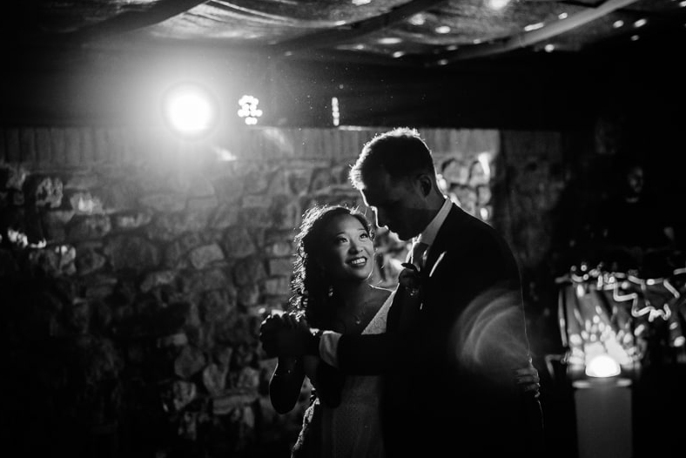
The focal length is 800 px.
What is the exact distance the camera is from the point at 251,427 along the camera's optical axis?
16.6ft

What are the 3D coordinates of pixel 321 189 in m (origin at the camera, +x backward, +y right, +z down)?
(-5.42, -0.14, -0.27)

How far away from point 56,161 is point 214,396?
1.72 meters

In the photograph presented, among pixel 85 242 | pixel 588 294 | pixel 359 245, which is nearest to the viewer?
pixel 359 245

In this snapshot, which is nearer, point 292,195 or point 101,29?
point 101,29

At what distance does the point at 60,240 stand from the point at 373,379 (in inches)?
88.8

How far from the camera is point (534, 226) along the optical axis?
6140mm

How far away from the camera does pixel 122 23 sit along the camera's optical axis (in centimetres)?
410

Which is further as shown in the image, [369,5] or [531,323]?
[531,323]

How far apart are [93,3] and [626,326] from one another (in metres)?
4.16

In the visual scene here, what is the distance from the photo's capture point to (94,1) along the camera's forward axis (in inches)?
144

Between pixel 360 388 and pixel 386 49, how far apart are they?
277cm

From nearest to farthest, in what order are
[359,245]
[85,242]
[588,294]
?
[359,245] → [85,242] → [588,294]

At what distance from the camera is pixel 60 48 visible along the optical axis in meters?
4.55

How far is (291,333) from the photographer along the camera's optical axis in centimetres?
299

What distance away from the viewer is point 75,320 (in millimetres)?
4589

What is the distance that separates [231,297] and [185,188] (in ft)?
2.46

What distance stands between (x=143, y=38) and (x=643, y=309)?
12.5 feet

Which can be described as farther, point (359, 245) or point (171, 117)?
point (171, 117)

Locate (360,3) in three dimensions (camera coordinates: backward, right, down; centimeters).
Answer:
(-402, 9, -114)

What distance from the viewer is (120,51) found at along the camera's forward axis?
477cm

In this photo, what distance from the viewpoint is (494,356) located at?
258 cm

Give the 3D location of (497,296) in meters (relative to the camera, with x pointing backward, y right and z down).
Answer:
(-2.61, 0.51, 0.22)
